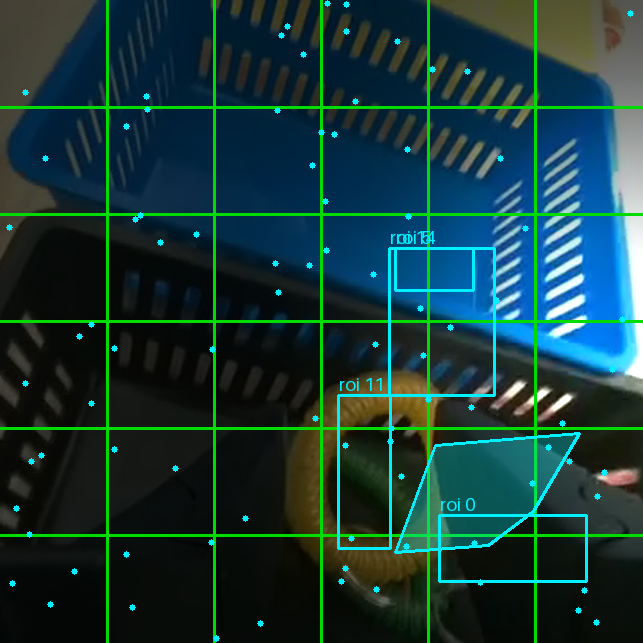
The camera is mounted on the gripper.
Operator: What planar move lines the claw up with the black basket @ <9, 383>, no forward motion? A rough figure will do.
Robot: You'd go 7 cm to the left and 0 cm up.
